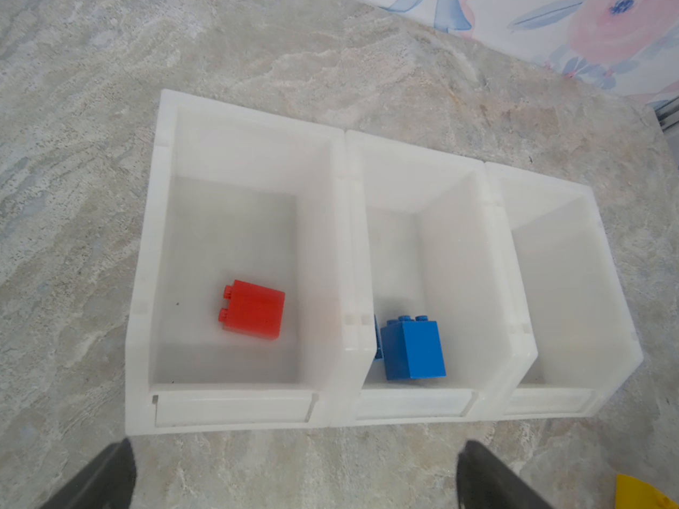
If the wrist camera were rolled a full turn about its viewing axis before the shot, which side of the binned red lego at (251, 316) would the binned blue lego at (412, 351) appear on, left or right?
Right.
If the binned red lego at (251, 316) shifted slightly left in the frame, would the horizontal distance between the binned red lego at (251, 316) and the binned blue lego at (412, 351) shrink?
No.
